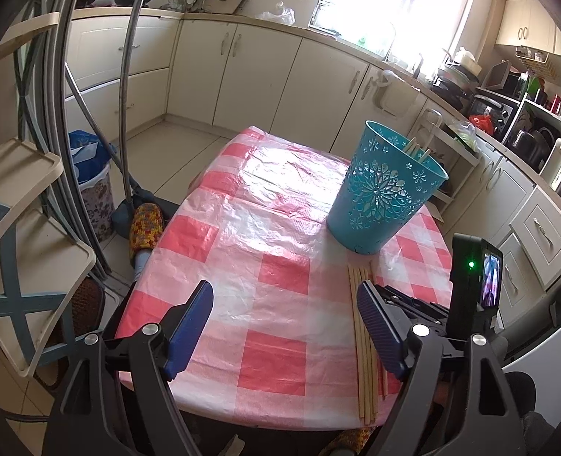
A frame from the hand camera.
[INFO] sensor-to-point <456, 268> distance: 5.2 inches.
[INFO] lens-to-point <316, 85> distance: 40.1 inches.
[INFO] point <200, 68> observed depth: 40.7 inches.
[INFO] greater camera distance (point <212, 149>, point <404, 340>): Point <212, 149>.
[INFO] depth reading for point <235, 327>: 7.2 inches.
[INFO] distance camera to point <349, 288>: 10.3 inches.
